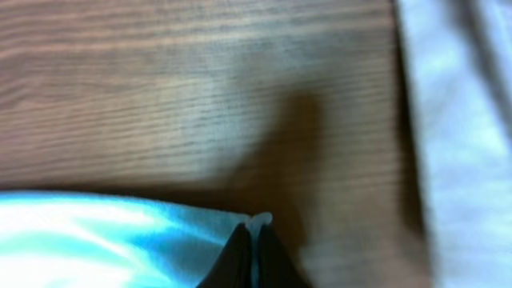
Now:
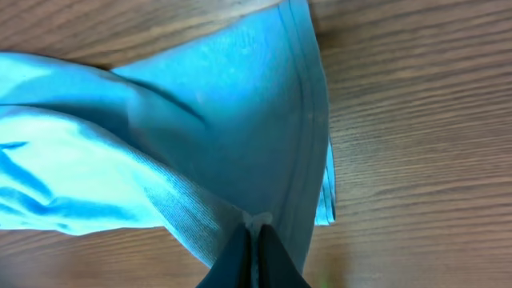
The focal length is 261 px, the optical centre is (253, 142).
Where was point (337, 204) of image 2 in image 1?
out of view
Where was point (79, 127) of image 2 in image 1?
out of view
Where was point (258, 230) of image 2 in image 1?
on the gripper
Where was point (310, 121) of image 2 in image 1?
out of view
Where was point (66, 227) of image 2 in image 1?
out of view
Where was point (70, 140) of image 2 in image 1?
out of view
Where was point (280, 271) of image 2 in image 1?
on the gripper
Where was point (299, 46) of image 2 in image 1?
out of view
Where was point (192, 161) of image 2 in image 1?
out of view
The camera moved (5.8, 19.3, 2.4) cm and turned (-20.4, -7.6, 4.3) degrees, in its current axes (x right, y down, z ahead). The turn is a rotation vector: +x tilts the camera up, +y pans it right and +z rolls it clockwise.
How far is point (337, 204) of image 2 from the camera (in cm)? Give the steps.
Same point in image 1: out of view, so can't triangulate
Estimated depth ≈ 23.3 cm
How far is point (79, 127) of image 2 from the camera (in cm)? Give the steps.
Same point in image 1: out of view, so can't triangulate
Estimated depth ≈ 21.1 cm
